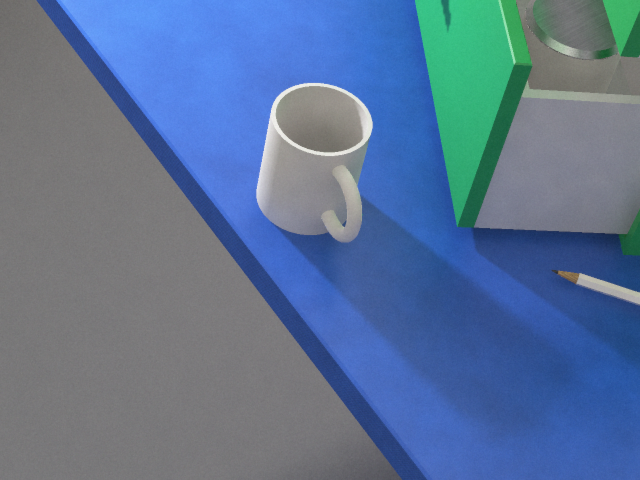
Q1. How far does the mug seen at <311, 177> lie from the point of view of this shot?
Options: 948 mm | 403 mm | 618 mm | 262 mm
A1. 948 mm

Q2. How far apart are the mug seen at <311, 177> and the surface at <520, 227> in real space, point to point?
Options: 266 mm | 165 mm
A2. 165 mm

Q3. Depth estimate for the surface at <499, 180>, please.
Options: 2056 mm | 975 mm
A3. 975 mm

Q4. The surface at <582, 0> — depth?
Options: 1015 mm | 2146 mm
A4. 1015 mm

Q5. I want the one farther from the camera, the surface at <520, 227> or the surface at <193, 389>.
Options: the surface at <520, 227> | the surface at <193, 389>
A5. the surface at <193, 389>

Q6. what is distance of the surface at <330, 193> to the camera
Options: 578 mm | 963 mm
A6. 963 mm

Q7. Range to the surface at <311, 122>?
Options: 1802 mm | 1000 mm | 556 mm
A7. 1000 mm

